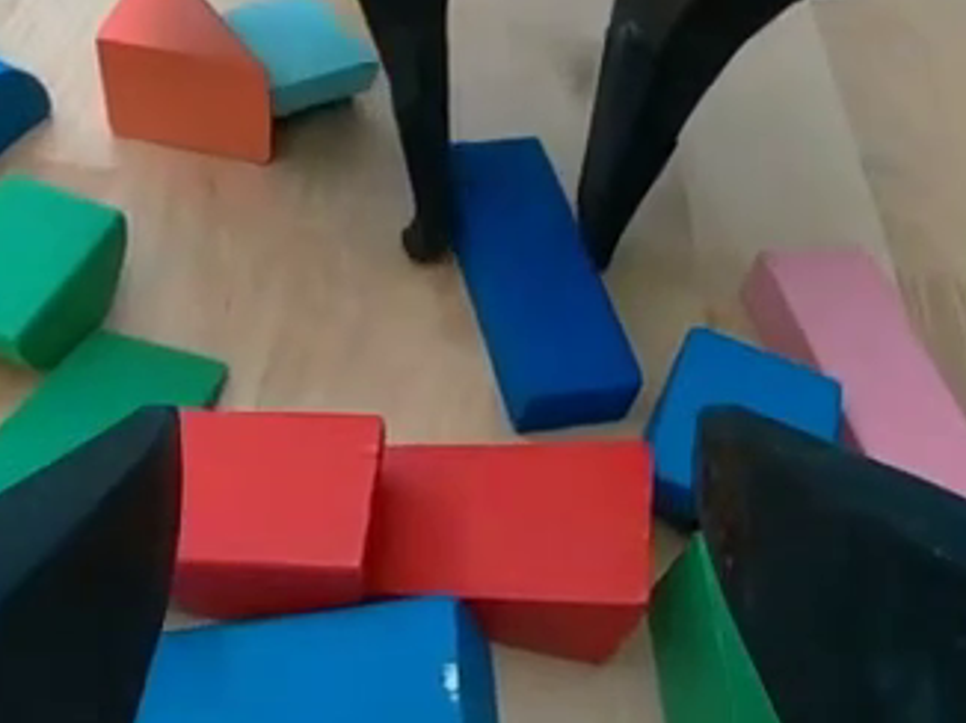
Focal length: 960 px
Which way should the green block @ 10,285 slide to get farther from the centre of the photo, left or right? left
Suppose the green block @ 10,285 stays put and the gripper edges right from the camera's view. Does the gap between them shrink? no
